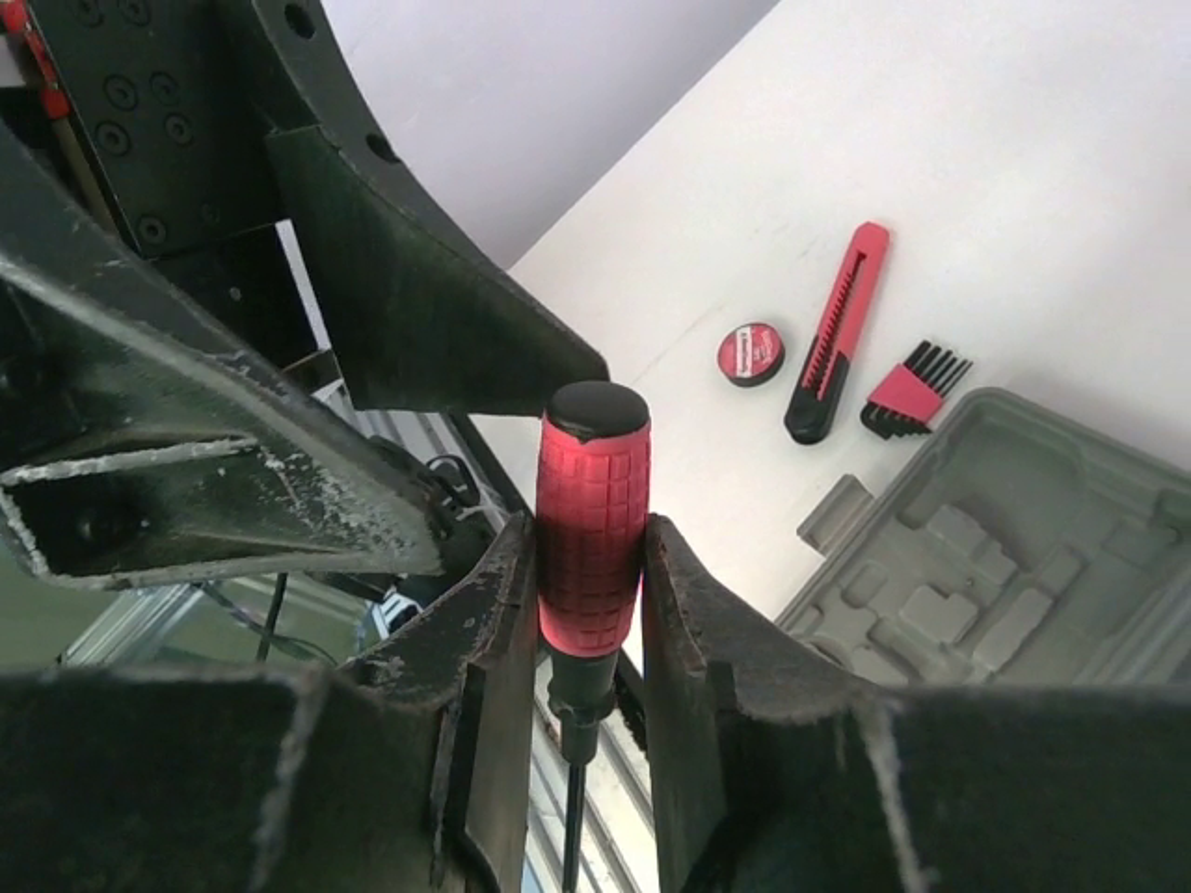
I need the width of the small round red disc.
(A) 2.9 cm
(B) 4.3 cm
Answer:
B
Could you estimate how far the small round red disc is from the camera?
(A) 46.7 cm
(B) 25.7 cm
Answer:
A
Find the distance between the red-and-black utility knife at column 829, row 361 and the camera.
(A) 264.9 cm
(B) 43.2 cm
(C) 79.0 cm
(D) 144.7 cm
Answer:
B
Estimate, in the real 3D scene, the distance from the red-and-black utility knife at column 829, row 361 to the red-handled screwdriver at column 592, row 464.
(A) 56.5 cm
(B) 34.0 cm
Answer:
B
